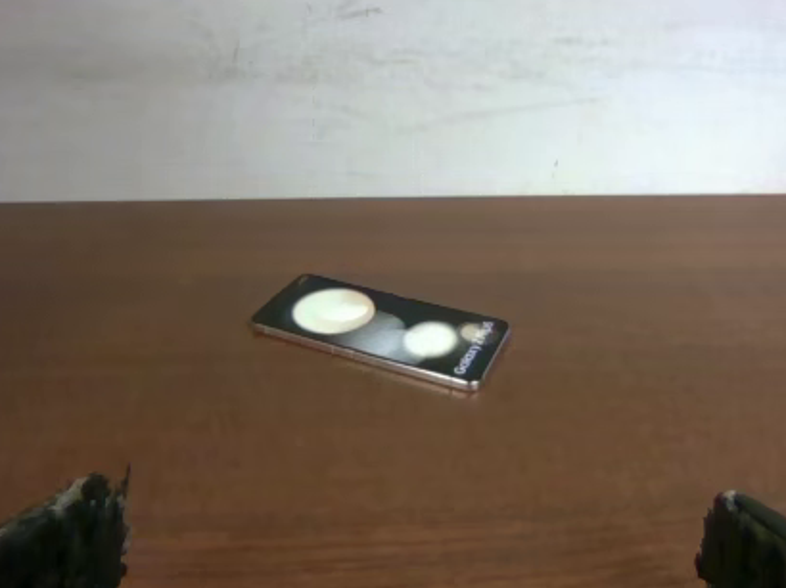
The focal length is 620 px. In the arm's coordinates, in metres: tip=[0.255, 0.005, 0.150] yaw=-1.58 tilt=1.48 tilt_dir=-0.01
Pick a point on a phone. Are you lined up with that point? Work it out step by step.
Phone: at (434, 341)
Spot straight below the gripper: below the picture
Error right in the picture ≈ 0.002 m
Error up in the picture ≈ 0.271 m
Picture right, in the arm's axes = (cos(yaw), sin(yaw)) = (cos(-1.58), sin(-1.58)) = (-0.009, -1.000)
Picture up, in the arm's axes = (-sin(yaw), cos(yaw)) = (1.000, -0.009)
Move = error right × picture right + error up × picture up = 0.002 × (-0.009, -1.000) + 0.271 × (1.000, -0.009) = (0.271, -0.004) m
New position = tip + move = (0.255, 0.005) + (0.271, -0.004) = (0.526, 0.001) m
Distance to move = √(0.271² + (-0.004)²) = 0.271 m
Lined up (within 0.02 m)? 0.271 ≥ 0.02, so no
